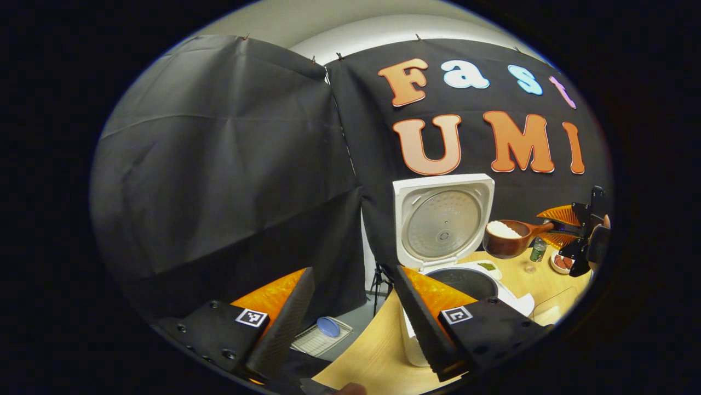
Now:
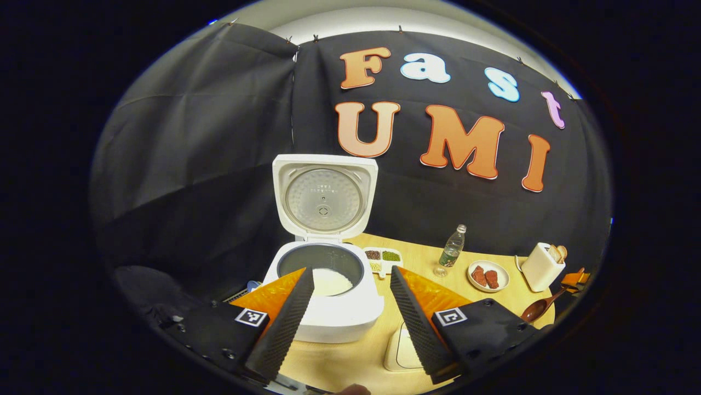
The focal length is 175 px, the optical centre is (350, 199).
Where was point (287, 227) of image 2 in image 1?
[403, 261]
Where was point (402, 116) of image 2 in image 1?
[464, 127]
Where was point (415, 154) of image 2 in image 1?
[486, 163]
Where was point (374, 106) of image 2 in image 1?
[435, 121]
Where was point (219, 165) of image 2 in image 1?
[291, 201]
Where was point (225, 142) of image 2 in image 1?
[292, 175]
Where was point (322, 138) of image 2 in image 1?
[384, 163]
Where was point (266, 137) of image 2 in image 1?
[330, 168]
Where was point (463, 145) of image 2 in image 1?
[523, 146]
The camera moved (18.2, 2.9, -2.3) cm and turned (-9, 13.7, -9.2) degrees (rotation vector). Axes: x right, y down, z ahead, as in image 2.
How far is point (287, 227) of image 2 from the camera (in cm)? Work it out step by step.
Match in image 1: (403, 261)
Lens distortion: too large to triangulate
Estimated depth: about 44.6 cm
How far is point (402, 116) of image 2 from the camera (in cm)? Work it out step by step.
Match in image 1: (464, 127)
Lens distortion: too large to triangulate
Estimated depth: about 66.2 cm
